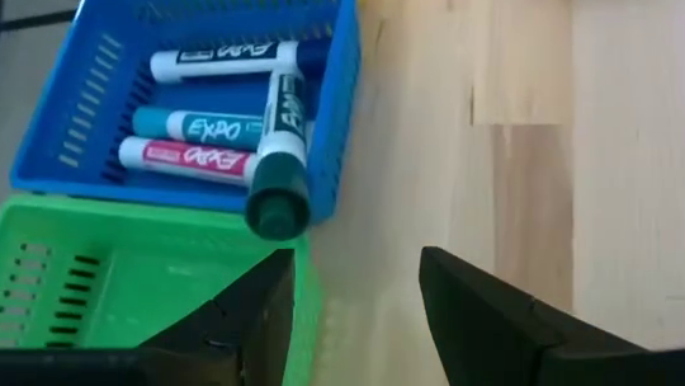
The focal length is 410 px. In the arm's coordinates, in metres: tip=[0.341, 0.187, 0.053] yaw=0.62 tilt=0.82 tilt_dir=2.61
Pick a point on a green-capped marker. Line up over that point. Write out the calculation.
Green-capped marker: pixel (277, 211)
Where the gripper would land: (414, 300)
Offset right in the picture ~ -0.023 m
Offset up in the picture ~ 0.018 m
Picture right, in the arm's axes = (cos(yaw), sin(yaw)) = (cos(0.62), sin(0.62)) = (0.814, 0.581)
Picture up, in the arm's axes = (-sin(yaw), cos(yaw)) = (-0.581, 0.814)
Move = offset right * picture right + offset up * picture up = -0.023 * (0.814, 0.581) + 0.018 * (-0.581, 0.814) = (-0.029, 0.001) m
Target = tip + move = (0.341, 0.187) + (-0.029, 0.001) = (0.312, 0.188) m
Length of the move = sqrt((-0.029)**2 + 0.001**2) = 0.029 m
Lined up already (within 0.02 m)? 0.029 >= 0.02, so no
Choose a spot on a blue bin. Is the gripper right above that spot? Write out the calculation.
Blue bin: pixel (217, 4)
Where the gripper would land: (414, 300)
Offset right in the picture ~ -0.075 m
Offset up in the picture ~ 0.142 m
Picture right, in the arm's axes = (cos(yaw), sin(yaw)) = (cos(0.62), sin(0.62)) = (0.814, 0.581)
Picture up, in the arm's axes = (-sin(yaw), cos(yaw)) = (-0.581, 0.814)
Move = offset right * picture right + offset up * picture up = -0.075 * (0.814, 0.581) + 0.142 * (-0.581, 0.814) = (-0.144, 0.072) m
Target = tip + move = (0.341, 0.187) + (-0.144, 0.072) = (0.197, 0.259) m
Length of the move = sqrt((-0.144)**2 + 0.072**2) = 0.161 m
Lined up (within 0.02 m)? 0.161 >= 0.02, so no
